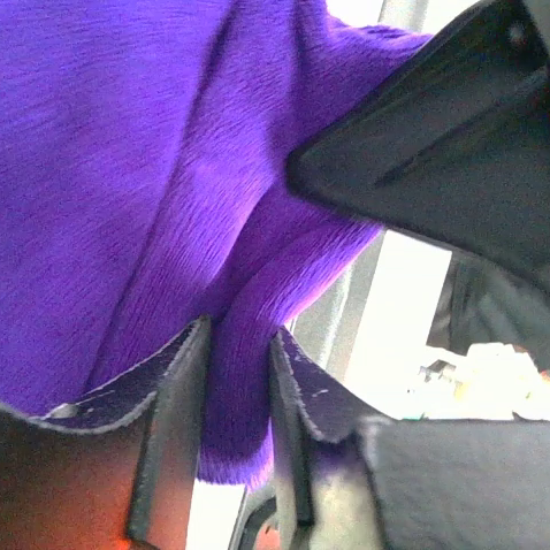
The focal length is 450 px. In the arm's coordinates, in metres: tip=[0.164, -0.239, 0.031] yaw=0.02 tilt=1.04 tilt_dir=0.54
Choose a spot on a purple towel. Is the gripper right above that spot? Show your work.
Purple towel: pixel (61, 170)
Going straight down, the gripper lands at: (188, 311)
Gap right in the picture: about -0.042 m
Gap up in the picture: about 0.057 m
Picture right, in the arm's axes = (cos(yaw), sin(yaw)) = (cos(0.02), sin(0.02)) = (1.000, 0.020)
Picture up, in the arm's axes = (-sin(yaw), cos(yaw)) = (-0.020, 1.000)
Move = gap right * picture right + gap up * picture up = -0.042 * (1.000, 0.020) + 0.057 * (-0.020, 1.000) = (-0.043, 0.056) m
New position = tip + move = (0.164, -0.239) + (-0.043, 0.056) = (0.121, -0.183) m
Distance to move = sqrt((-0.043)^2 + 0.056^2) = 0.071 m
Lined up (within 0.02 m)? 0.071 >= 0.02, so no
